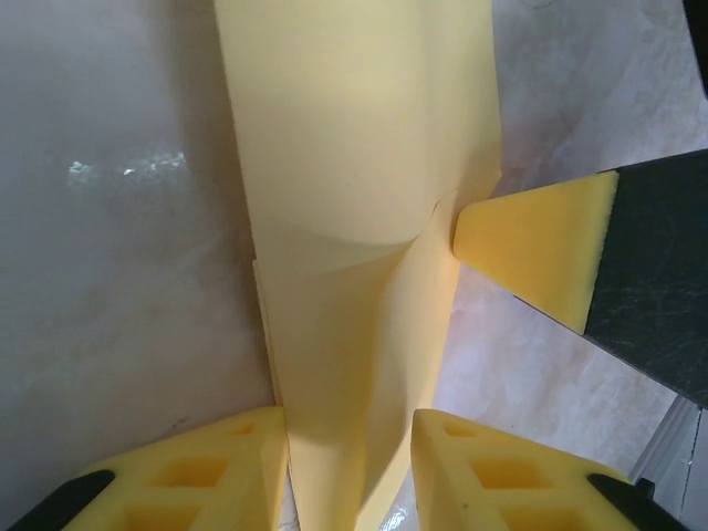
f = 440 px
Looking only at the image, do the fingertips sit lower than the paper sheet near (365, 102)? Yes.
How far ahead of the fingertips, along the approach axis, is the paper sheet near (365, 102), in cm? About 2.9 centimeters.
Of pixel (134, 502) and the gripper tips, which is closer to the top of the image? The gripper tips.
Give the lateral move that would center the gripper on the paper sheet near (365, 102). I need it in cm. Right 0.3 centimeters.
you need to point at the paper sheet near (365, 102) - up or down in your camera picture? Up.
